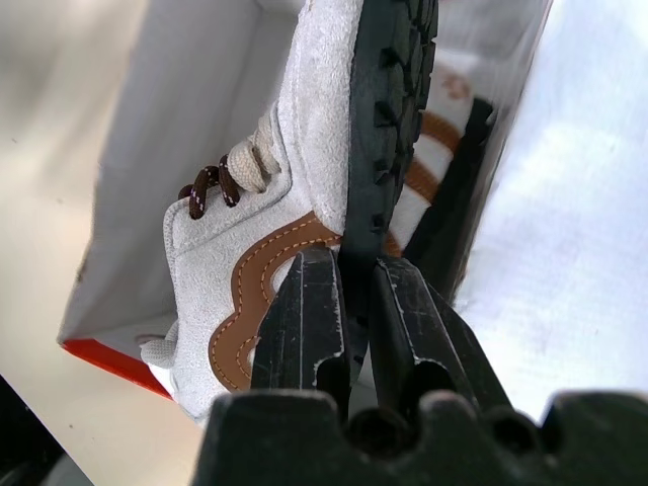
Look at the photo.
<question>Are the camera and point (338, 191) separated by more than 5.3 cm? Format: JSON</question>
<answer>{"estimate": true}</answer>
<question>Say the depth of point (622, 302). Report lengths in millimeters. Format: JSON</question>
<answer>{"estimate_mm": 188}</answer>
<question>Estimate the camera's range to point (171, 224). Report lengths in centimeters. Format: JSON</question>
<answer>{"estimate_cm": 13.4}</answer>
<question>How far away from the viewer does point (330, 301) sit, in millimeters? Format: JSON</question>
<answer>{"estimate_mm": 75}</answer>
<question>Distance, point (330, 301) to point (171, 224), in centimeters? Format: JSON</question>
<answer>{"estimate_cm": 8.0}</answer>
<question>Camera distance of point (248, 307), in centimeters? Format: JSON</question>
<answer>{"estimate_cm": 11.8}</answer>
